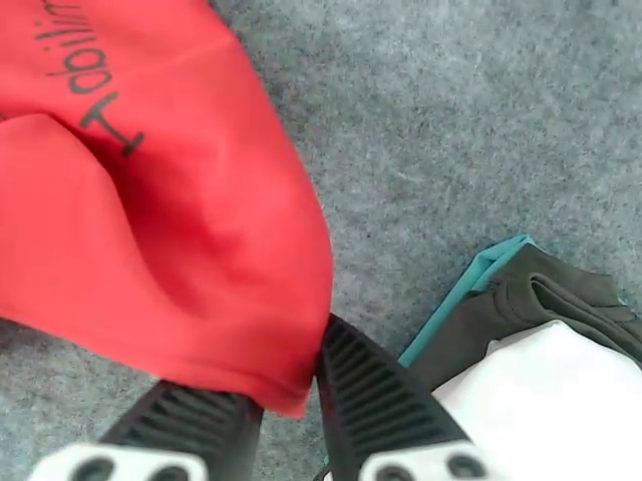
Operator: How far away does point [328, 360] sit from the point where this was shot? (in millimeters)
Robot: That's 113 millimeters.
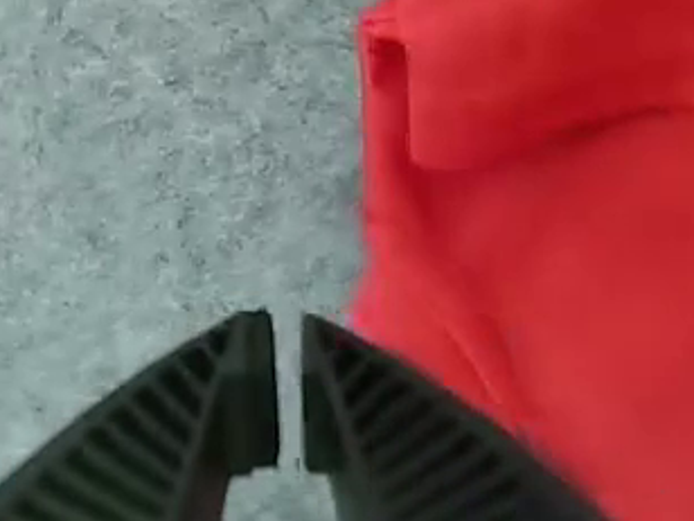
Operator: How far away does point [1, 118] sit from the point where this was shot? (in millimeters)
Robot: That's 249 millimeters.
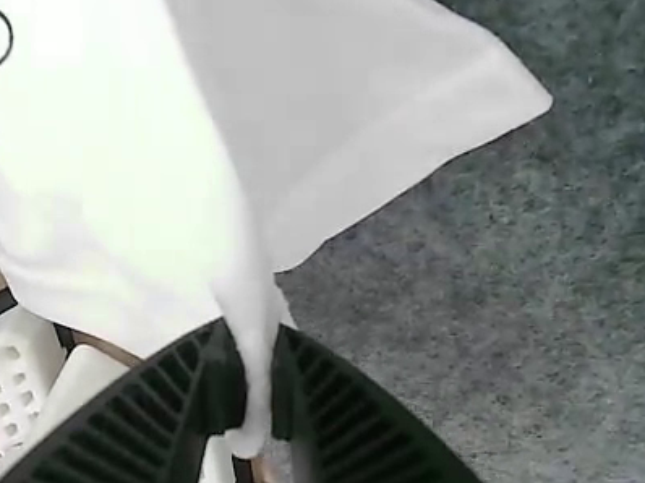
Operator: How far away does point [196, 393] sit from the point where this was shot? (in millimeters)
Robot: That's 112 millimeters.
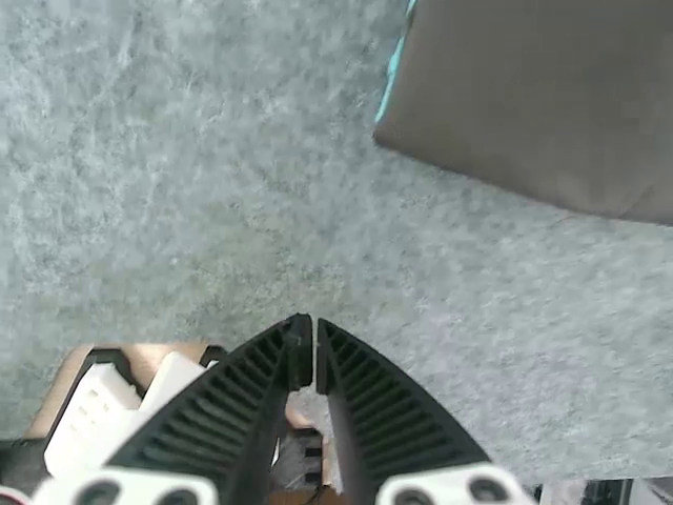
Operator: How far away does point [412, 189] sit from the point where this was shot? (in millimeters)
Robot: That's 219 millimeters.
